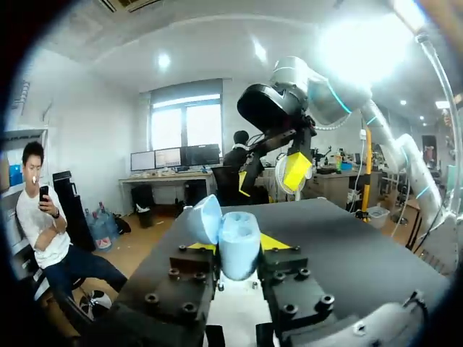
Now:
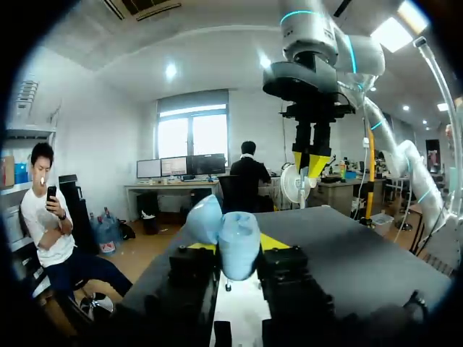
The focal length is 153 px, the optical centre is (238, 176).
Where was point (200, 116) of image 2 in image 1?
[194, 106]
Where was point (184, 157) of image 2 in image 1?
[178, 149]
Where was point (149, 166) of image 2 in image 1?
[143, 158]
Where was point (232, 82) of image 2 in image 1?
[226, 72]
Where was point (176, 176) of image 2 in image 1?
[170, 167]
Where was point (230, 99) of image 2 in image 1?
[224, 89]
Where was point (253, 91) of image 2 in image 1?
[247, 80]
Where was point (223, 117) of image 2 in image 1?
[217, 107]
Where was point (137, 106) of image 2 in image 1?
[130, 98]
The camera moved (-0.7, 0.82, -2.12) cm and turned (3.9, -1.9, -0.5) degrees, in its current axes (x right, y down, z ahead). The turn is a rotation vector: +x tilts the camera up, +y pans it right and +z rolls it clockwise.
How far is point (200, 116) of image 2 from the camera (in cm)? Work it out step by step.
Match in image 1: (194, 106)
Lens distortion: too large to triangulate
Estimated depth ≈ 294.7 cm
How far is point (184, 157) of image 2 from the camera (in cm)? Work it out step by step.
Match in image 1: (178, 149)
Lens distortion: small
Corrected for the turn = (178, 149) rotated by (-3.9, 1.9, 0.5) degrees = (185, 159)
Parallax in y = 159 − 157 = 2 px, too small to triangulate
Estimated depth ≈ 256.6 cm
